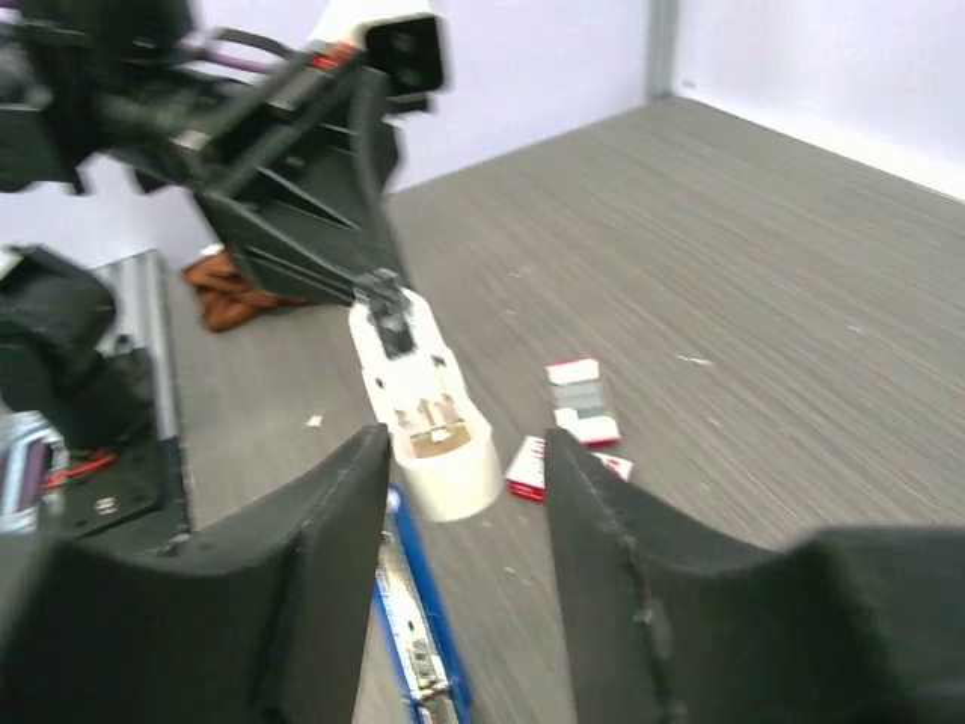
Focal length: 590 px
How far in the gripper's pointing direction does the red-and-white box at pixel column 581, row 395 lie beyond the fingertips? 6.9 in.
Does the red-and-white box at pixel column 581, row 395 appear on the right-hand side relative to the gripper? yep
